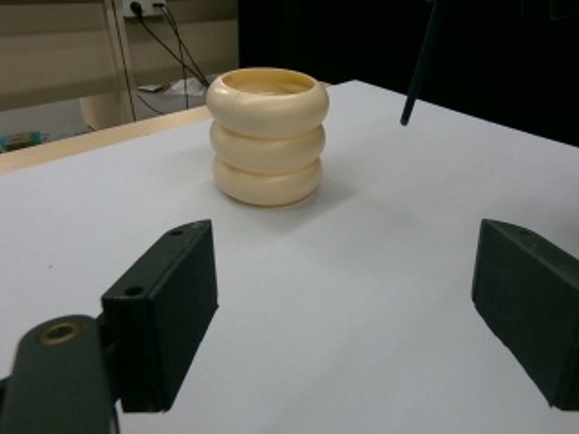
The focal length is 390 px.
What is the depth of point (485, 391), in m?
0.22
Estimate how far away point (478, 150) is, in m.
0.49
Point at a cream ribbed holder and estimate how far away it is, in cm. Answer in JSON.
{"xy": [265, 102], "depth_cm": 29.5}
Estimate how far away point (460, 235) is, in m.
0.34
